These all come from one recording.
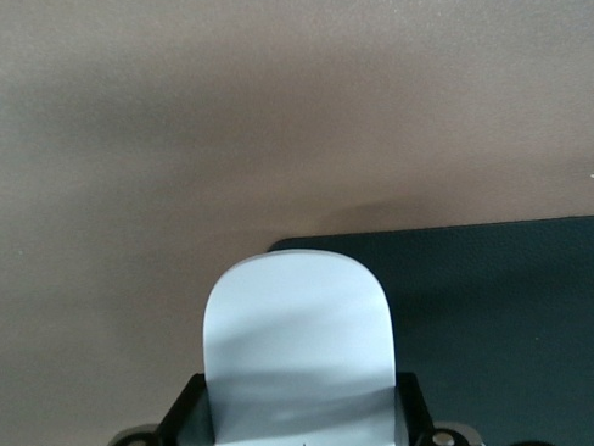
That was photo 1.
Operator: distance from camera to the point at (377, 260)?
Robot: 0.183 metres.
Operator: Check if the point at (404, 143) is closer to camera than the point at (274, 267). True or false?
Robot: False.
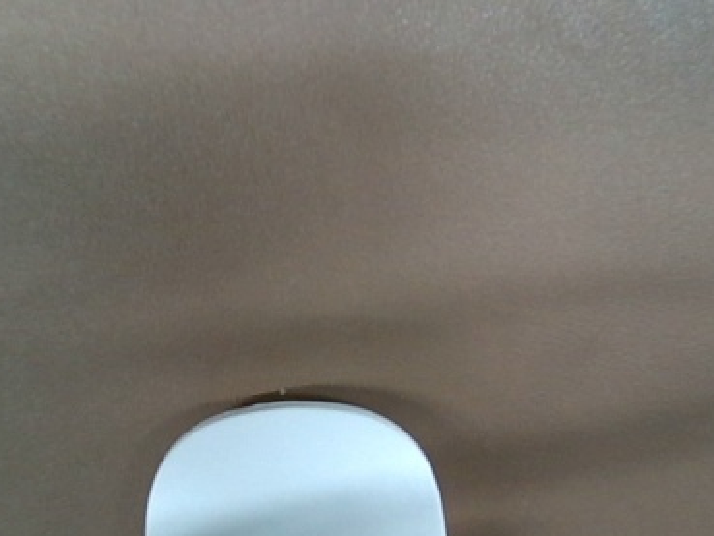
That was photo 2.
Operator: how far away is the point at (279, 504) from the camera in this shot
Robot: 0.139 metres.
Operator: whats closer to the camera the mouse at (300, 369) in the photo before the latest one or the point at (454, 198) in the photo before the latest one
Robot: The mouse at (300, 369) in the photo before the latest one.
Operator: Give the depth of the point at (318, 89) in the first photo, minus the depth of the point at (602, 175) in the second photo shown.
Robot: 0.024 metres.
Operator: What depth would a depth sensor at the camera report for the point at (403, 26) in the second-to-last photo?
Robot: 0.152 metres.
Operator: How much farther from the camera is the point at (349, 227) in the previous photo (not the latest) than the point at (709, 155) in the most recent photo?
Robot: 0.042 metres.
